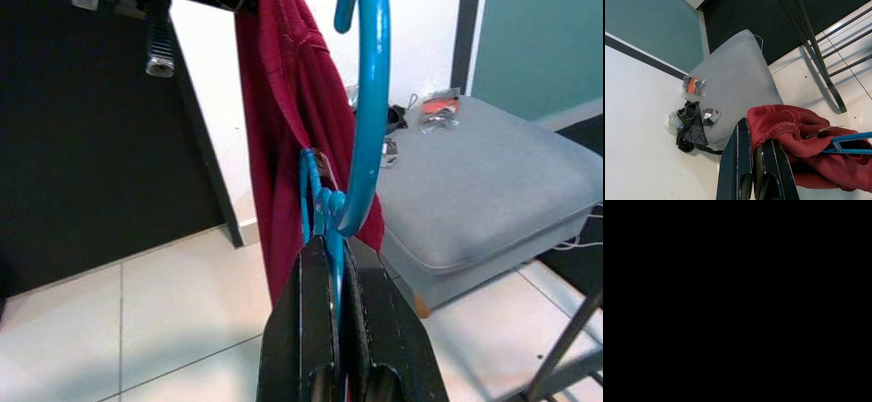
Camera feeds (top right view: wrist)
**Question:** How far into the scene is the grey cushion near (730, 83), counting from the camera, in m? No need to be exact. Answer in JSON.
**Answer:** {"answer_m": 0.90}

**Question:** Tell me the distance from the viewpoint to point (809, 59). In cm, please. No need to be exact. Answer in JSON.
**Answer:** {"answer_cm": 108}

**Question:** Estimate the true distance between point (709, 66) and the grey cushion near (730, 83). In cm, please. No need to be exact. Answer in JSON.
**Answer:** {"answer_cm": 25}

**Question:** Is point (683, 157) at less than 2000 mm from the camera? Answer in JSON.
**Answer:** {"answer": true}

